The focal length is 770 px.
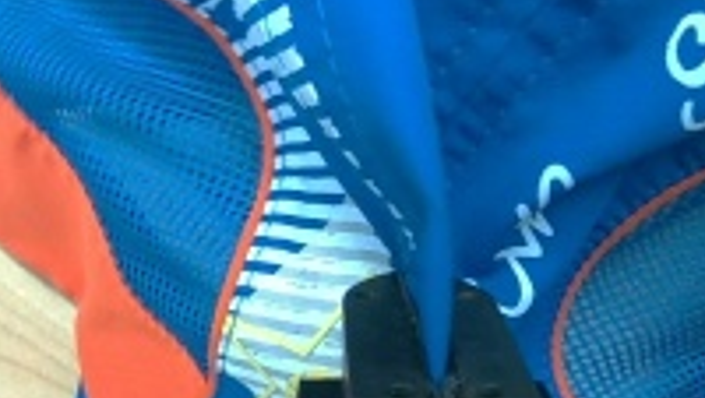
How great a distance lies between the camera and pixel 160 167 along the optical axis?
0.146m

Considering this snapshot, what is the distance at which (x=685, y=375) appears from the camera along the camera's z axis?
0.453 feet

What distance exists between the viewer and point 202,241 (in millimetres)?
141

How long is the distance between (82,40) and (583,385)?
4.41 inches

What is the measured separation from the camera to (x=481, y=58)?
0.121 meters

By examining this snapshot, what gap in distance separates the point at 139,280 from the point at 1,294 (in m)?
0.047

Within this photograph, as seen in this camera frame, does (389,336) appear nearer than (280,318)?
Yes

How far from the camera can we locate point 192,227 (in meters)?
0.142

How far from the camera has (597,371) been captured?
0.441 feet

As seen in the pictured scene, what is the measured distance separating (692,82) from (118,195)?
105mm

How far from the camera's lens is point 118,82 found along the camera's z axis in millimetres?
146

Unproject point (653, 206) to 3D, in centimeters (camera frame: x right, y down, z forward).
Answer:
(5.3, 0.1, 13.5)

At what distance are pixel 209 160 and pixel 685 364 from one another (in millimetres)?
94

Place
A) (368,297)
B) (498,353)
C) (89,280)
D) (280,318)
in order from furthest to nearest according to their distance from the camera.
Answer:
1. (89,280)
2. (280,318)
3. (368,297)
4. (498,353)

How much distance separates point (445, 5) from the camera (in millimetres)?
121

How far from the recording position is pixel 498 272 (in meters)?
0.131

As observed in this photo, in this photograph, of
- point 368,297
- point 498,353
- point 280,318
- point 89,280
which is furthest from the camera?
point 89,280

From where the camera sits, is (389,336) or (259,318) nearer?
(389,336)

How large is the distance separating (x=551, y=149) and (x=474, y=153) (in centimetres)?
1.2

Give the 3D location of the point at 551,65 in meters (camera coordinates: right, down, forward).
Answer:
(0.031, -0.020, 0.121)

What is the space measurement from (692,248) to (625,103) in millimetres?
33

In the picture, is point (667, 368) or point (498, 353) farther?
point (667, 368)

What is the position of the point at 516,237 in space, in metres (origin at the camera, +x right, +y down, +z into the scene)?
(0.028, 0.007, 0.130)
